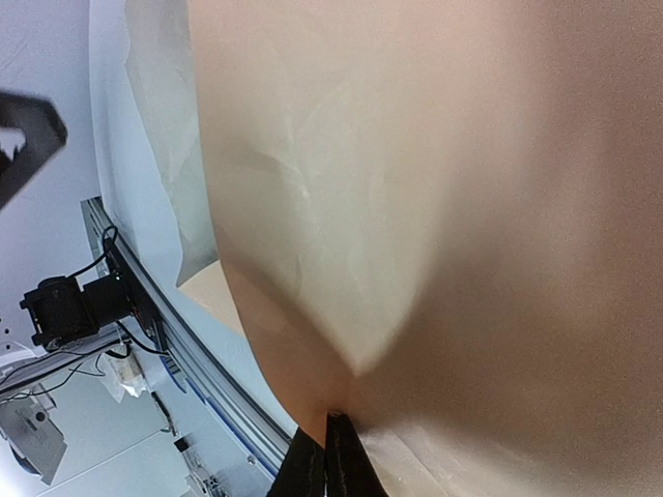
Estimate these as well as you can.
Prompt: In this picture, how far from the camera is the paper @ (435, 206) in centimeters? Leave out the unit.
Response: 10.8

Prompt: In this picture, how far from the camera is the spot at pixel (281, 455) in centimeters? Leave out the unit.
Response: 7.1

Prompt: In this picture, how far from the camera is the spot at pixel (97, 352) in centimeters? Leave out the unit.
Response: 62.7

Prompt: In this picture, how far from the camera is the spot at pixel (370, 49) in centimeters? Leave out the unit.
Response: 10.5

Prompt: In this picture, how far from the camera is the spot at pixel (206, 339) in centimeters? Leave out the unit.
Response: 32.0

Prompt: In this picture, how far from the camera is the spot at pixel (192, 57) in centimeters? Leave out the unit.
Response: 18.2

